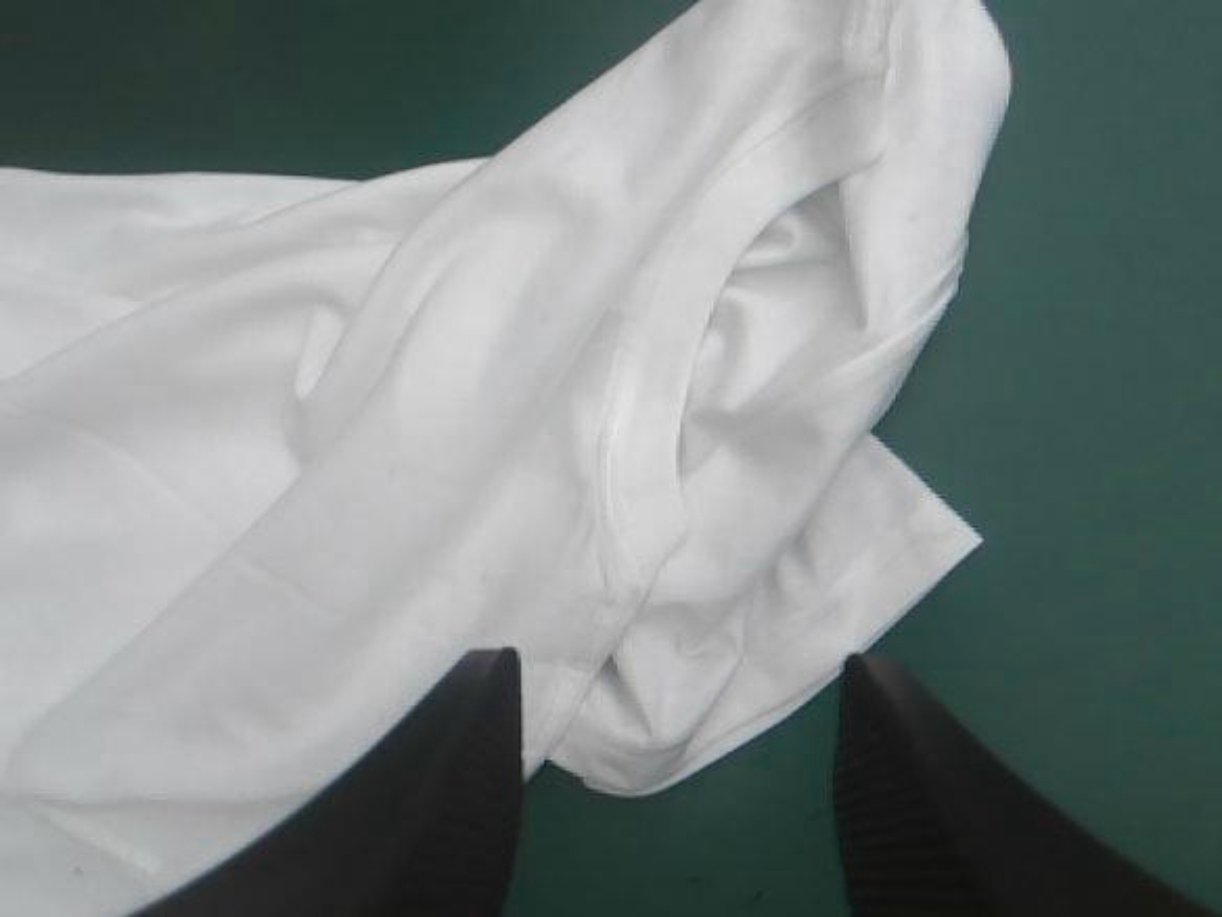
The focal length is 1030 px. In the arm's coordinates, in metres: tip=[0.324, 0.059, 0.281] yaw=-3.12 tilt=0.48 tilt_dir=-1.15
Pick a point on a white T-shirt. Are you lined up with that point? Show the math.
White T-shirt: pixel (540, 398)
Going straight down, the gripper lands at: (792, 612)
Error right in the picture ≈ -0.081 m
Error up in the picture ≈ 0.065 m
Picture right, in the arm's axes = (cos(yaw), sin(yaw)) = (cos(-3.12), sin(-3.12)) = (-1.000, -0.022)
Picture up, in the arm's axes = (-sin(yaw), cos(yaw)) = (0.022, -1.000)
Move = error right × picture right + error up × picture up = -0.081 × (-1.000, -0.022) + 0.065 × (0.022, -1.000) = (0.082, -0.063) m
Target = tip + move = (0.324, 0.059) + (0.082, -0.063) = (0.406, -0.004) m
Length of the move = √(0.082² + (-0.063)²) = 0.103 m
Lined up (within 0.02 m)? 0.103 ≥ 0.02, so no
